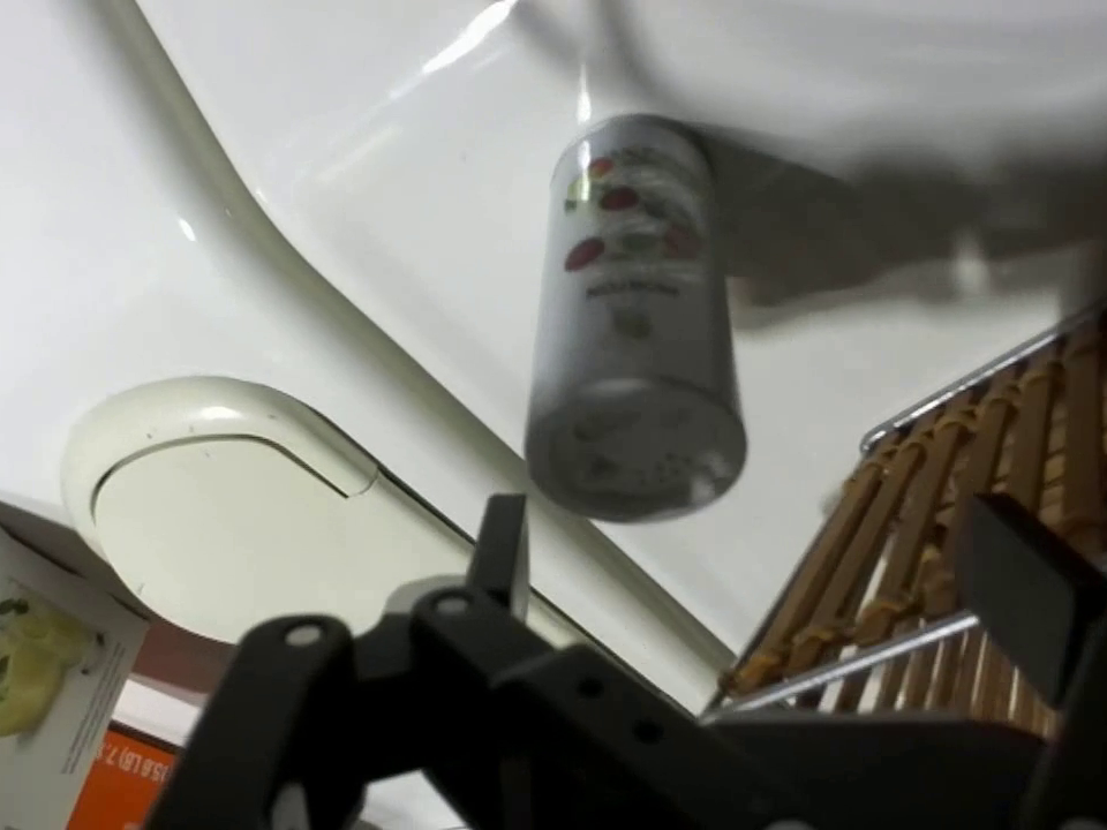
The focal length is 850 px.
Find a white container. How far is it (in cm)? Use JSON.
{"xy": [638, 324], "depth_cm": 15.4}
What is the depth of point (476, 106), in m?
0.216
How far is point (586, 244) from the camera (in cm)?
17.5
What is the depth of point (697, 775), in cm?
7.7
